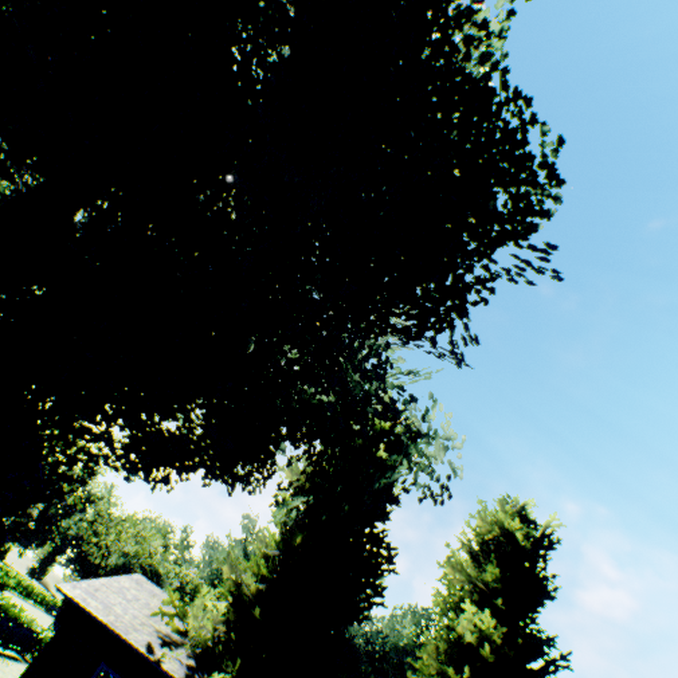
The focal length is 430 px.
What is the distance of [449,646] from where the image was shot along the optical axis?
2665cm

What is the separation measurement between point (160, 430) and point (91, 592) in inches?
253

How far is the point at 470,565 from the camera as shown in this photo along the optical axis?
30240 mm

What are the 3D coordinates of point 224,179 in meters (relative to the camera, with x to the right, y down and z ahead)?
(-6.63, -9.09, 24.23)

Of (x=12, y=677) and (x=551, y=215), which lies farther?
(x=12, y=677)

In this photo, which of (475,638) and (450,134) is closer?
(450,134)

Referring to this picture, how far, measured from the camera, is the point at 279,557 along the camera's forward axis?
18.9 metres

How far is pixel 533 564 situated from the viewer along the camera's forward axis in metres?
29.7

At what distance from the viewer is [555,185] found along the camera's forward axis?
1361 centimetres

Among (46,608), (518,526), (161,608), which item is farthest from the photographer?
(46,608)

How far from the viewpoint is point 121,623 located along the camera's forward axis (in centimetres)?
1441

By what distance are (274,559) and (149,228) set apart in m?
15.6

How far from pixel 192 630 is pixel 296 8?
2031 cm

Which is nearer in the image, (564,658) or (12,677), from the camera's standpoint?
(12,677)

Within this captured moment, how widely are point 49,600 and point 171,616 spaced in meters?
83.7

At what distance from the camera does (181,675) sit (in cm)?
1348

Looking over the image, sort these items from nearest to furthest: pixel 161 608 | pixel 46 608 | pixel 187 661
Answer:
pixel 187 661
pixel 161 608
pixel 46 608

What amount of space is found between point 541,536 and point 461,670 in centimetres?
1087

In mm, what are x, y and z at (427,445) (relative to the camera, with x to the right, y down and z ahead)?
(3735, 4621, 18917)

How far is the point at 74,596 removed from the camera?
46.6 ft

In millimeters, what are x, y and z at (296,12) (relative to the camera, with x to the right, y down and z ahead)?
(-1154, -8261, 11010)

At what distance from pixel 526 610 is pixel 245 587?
20820 millimetres

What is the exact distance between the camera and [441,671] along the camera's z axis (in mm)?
26390
